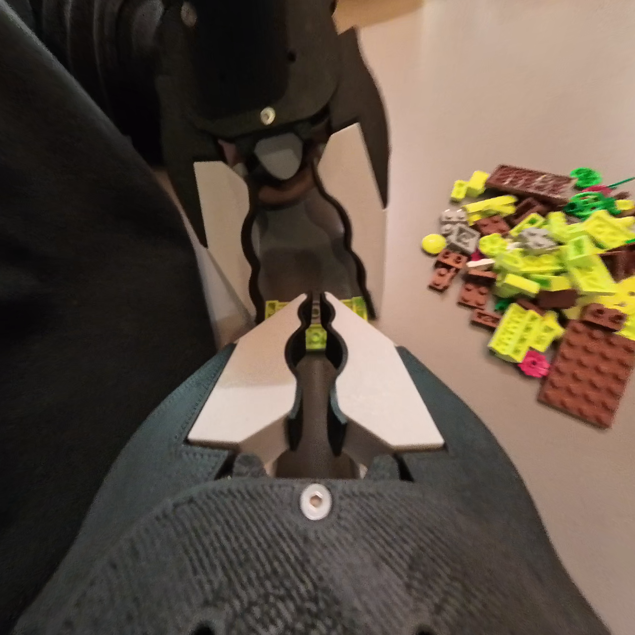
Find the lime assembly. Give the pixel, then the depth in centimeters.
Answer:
[315, 338], 16.9 centimeters

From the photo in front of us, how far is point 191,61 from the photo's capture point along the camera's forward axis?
0.359ft

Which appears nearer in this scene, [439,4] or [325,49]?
[325,49]

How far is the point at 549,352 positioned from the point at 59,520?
0.769 feet

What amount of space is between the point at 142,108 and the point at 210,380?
0.866ft

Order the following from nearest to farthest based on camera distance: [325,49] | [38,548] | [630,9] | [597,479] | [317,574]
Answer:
1. [317,574]
2. [38,548]
3. [325,49]
4. [597,479]
5. [630,9]

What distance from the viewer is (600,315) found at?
140 mm

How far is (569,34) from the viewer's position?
25.0cm

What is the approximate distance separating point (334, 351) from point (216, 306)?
0.12 meters

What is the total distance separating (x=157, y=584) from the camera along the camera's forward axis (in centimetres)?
4.1

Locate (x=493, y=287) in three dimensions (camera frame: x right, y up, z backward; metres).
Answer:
(0.110, 0.019, -0.166)

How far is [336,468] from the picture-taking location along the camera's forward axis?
0.475 feet

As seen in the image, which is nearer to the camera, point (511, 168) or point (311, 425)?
point (311, 425)

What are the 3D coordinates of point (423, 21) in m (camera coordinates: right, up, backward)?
(0.113, 0.315, -0.284)

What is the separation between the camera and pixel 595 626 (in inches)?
1.57

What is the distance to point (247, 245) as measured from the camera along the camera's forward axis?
15.0 centimetres

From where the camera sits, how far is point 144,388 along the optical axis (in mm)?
127

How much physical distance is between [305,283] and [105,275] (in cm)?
11.3
